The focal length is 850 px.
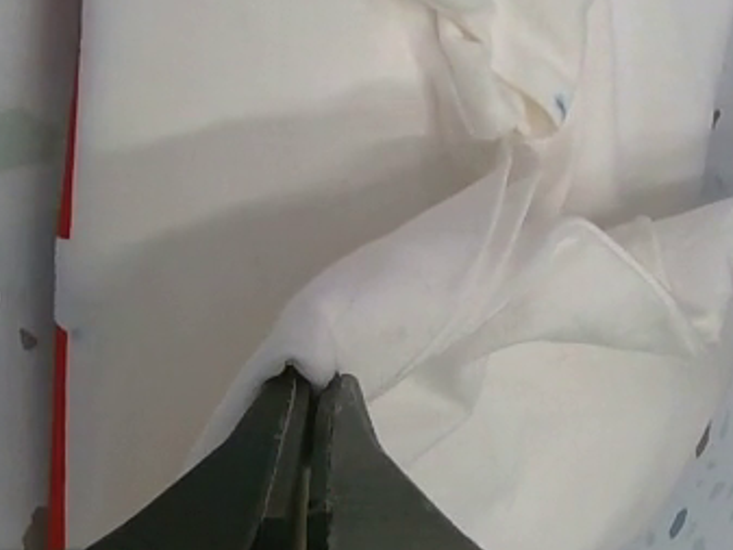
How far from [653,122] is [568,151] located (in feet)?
0.155

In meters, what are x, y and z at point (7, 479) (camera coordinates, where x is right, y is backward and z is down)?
(-0.079, -0.188, 0.045)

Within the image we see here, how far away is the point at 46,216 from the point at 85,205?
0.041ft

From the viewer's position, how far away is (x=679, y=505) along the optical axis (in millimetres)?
411

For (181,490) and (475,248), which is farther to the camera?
(475,248)

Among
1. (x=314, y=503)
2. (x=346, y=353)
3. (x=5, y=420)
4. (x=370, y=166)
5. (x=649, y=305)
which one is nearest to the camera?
(x=314, y=503)

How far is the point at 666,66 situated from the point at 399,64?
11.6cm

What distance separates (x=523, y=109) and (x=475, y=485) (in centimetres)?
11.4

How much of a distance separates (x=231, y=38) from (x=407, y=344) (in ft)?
0.247

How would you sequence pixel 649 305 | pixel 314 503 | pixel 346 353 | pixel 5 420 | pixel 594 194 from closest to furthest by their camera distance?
pixel 314 503 → pixel 346 353 → pixel 5 420 → pixel 649 305 → pixel 594 194

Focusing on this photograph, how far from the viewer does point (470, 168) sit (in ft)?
0.756

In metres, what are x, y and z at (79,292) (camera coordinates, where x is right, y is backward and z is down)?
(-0.059, -0.174, 0.003)

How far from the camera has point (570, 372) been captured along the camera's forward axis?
27.6cm

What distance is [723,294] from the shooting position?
252mm

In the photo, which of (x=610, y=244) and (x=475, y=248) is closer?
(x=475, y=248)

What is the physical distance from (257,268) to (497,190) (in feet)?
0.203

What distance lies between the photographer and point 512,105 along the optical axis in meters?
0.229

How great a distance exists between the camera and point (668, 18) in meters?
0.274

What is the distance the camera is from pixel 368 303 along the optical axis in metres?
0.168

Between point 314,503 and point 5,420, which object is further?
point 5,420

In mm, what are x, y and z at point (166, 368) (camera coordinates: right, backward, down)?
(-45, -193, 21)

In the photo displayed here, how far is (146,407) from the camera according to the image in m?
0.192

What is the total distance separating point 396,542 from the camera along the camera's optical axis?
7.7 cm
